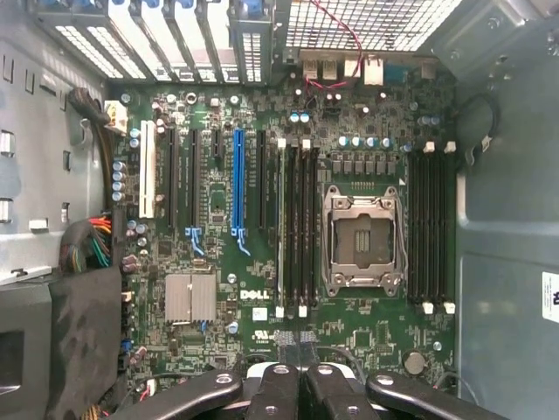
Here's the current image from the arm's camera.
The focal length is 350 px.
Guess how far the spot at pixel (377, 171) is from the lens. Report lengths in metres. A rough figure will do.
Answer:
0.32 m
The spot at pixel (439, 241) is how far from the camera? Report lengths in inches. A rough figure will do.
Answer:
13 in
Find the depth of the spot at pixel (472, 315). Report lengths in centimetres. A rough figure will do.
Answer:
30 cm
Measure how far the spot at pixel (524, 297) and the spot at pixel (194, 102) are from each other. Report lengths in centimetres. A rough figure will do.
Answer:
31 cm
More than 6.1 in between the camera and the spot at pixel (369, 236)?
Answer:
yes
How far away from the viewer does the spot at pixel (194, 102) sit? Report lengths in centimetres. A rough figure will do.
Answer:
32 cm
